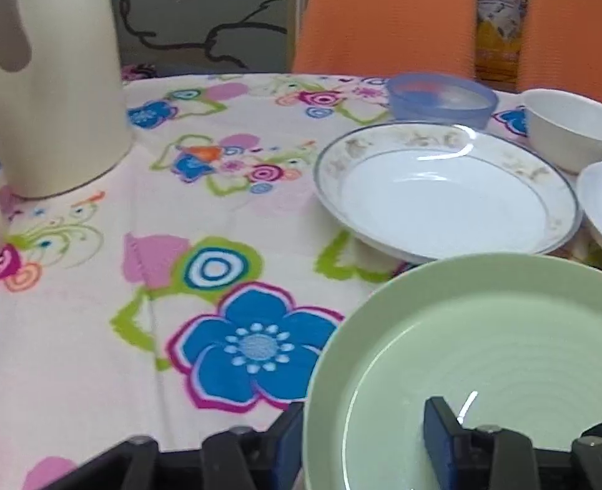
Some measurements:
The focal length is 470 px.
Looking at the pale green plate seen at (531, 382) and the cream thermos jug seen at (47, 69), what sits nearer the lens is the pale green plate.
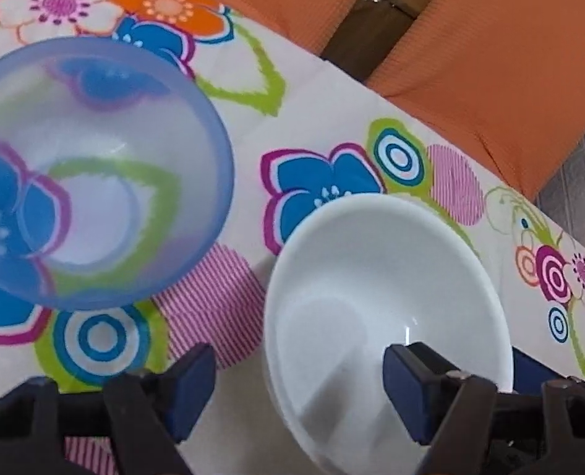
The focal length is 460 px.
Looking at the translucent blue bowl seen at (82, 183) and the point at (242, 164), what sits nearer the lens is the translucent blue bowl seen at (82, 183).
